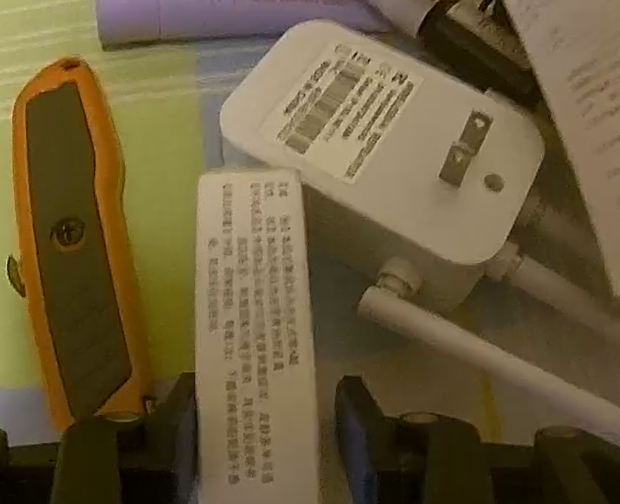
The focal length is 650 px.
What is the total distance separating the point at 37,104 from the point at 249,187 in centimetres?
9.0

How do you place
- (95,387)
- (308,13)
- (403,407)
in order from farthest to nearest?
(308,13)
(403,407)
(95,387)

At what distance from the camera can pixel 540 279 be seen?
0.581 feet

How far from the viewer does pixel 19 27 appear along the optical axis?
0.230 m

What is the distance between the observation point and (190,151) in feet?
0.692

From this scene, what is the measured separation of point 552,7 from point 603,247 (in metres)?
0.076

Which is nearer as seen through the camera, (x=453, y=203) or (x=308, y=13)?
(x=453, y=203)

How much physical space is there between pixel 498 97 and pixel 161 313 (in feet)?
0.431

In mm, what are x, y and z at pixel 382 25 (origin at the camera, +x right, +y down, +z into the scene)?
(28, -85, 234)

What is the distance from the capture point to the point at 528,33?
18.1cm

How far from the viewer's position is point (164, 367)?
180mm

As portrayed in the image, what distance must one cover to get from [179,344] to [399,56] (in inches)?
4.24

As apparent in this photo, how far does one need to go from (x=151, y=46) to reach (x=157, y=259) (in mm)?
87

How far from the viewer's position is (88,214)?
177mm

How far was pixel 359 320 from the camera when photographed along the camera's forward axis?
7.40 inches

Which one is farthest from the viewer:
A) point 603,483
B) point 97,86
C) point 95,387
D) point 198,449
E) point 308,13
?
point 308,13

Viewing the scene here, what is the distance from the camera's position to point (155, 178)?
8.11 inches

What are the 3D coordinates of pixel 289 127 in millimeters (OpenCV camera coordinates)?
(-6, -34, 176)

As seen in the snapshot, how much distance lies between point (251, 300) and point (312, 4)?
0.133 metres

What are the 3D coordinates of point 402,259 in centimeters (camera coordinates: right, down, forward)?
(2.4, 0.2, 17.1)

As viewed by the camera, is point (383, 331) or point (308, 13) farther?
point (308, 13)

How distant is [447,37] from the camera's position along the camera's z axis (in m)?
0.215

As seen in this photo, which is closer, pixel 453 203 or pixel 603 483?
pixel 603 483
